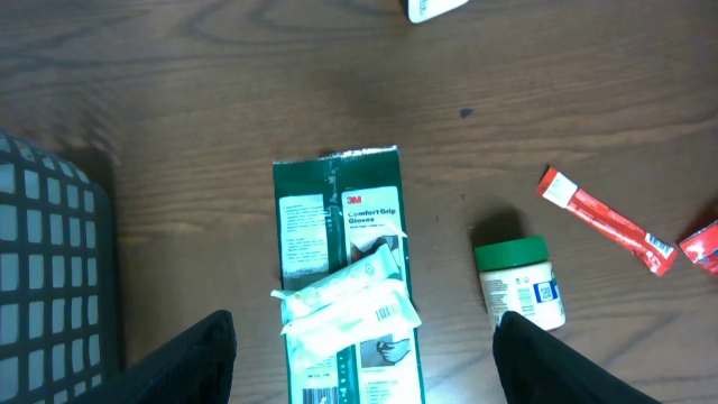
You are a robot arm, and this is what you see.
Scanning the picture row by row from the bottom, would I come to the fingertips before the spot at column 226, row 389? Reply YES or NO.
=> NO.
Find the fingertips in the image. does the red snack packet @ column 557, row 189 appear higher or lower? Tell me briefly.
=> In the image, the red snack packet @ column 557, row 189 appears higher than the fingertips.
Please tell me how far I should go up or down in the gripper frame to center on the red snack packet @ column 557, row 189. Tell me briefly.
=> Shift 8.8 centimetres down.
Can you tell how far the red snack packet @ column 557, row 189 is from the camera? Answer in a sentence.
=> The red snack packet @ column 557, row 189 sits 39.4 centimetres from the camera.
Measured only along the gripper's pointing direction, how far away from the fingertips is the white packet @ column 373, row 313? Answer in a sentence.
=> Counting only the direction the gripper points, the white packet @ column 373, row 313 is ahead of the jaw tips by 19.8 centimetres.
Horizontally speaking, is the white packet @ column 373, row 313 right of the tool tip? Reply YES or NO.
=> YES
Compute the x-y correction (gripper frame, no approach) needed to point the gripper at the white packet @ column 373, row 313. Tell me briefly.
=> Go 1.1 centimetres right and 17.9 centimetres down.
